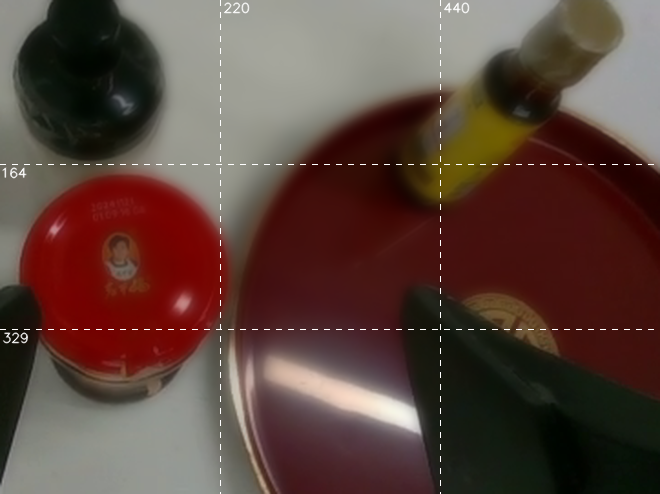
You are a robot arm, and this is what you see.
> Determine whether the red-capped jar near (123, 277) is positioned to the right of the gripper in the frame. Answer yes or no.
No.
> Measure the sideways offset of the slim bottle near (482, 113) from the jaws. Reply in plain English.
11.3 cm right, more or less.
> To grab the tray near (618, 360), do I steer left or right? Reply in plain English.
Right.
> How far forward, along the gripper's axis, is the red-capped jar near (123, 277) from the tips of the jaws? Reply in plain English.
4.5 cm ahead.
